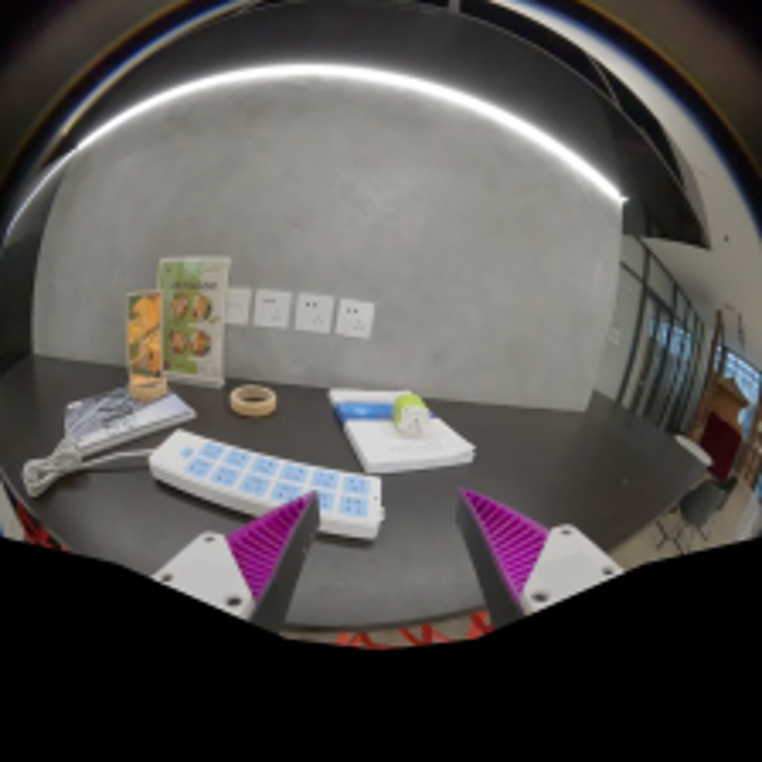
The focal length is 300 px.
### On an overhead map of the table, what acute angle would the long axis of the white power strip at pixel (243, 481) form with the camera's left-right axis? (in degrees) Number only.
0

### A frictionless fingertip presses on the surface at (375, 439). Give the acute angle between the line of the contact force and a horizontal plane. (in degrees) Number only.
89

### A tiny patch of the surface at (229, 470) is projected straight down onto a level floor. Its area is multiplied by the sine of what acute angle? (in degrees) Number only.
87

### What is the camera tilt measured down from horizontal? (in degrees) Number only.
19

